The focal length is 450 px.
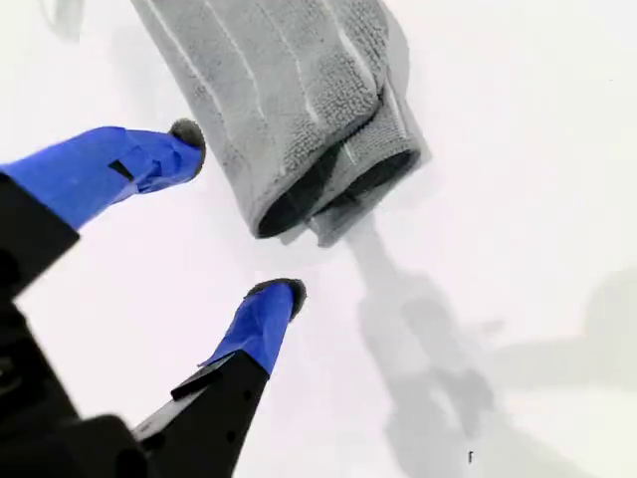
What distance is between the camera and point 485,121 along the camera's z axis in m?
0.16

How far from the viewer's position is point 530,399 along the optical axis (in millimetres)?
169

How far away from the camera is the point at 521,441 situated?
173mm

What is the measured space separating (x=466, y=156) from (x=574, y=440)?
4.32 inches

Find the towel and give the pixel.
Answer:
(279, 80)

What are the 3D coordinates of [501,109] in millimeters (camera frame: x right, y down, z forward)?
(62, -45, 157)

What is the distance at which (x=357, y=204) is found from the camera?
0.19 meters

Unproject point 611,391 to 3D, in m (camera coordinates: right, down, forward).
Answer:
(0.099, 0.052, 0.154)

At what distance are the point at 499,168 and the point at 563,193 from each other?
2.2cm

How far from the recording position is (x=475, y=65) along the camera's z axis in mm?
159

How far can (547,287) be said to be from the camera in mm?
159

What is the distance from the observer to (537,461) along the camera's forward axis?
0.559 ft

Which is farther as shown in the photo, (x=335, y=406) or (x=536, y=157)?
(x=335, y=406)

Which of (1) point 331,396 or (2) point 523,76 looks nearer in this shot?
(2) point 523,76

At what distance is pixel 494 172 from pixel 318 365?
0.12m

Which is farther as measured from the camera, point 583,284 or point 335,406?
point 335,406

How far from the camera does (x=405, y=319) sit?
0.619 ft

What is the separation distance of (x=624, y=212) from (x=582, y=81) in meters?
0.04
